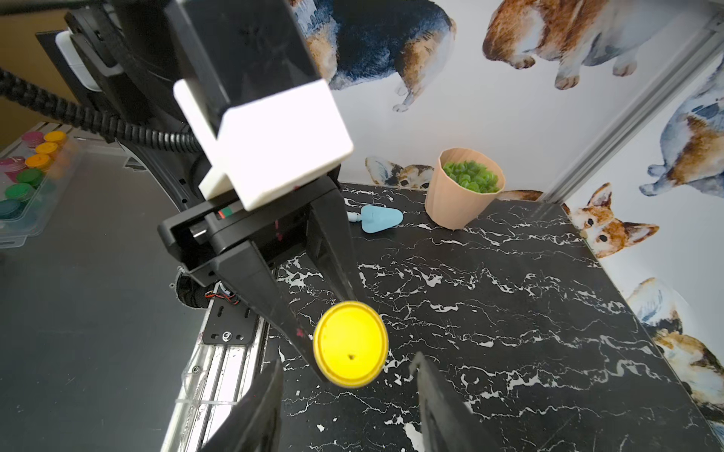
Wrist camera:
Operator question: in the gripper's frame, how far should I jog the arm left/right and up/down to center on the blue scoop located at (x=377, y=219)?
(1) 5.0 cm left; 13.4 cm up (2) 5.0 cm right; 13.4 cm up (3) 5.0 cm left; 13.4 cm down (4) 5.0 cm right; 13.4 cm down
4

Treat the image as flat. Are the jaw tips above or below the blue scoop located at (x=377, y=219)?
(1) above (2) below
2

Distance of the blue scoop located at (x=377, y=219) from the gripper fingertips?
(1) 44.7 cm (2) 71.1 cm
1

